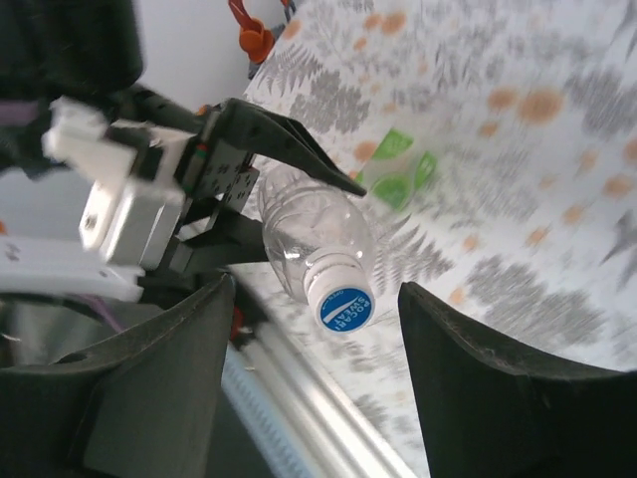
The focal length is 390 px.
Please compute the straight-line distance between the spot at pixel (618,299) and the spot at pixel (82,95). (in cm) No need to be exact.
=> Just about 43 cm.
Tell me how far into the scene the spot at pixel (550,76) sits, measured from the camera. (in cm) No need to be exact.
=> The spot at pixel (550,76) sits about 41 cm away.
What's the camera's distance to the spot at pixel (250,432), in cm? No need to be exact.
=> 51 cm, roughly.
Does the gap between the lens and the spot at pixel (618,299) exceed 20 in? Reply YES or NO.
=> NO.
